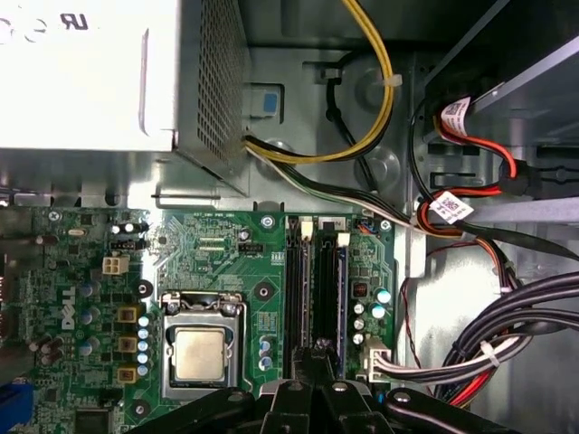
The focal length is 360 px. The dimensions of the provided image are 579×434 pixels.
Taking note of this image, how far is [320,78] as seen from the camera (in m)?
0.235

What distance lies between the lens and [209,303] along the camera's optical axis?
22.1 cm

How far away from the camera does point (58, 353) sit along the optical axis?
21.9 centimetres

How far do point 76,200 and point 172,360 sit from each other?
11.9 centimetres

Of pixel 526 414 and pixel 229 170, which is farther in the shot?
pixel 526 414

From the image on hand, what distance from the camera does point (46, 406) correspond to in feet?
0.725

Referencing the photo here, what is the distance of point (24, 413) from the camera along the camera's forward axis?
21.5 cm

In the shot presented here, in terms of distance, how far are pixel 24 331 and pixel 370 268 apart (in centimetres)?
21.9

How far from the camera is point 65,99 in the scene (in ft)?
0.266

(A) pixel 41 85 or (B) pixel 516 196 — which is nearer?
(A) pixel 41 85

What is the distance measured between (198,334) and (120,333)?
5.0cm

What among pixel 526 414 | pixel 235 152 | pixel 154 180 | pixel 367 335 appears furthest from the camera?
pixel 526 414

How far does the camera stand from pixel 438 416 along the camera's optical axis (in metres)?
0.090

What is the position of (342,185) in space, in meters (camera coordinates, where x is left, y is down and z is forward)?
(-0.035, -0.024, 0.235)

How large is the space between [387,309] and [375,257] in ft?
0.109

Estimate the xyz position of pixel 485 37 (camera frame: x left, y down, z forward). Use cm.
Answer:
(-8.8, -8.2, 15.7)

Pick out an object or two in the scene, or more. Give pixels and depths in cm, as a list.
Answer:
- power supply (91, 73): 8.1 cm
- silver processor (200, 353): 21.6 cm

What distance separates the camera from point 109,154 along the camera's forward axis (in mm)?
86
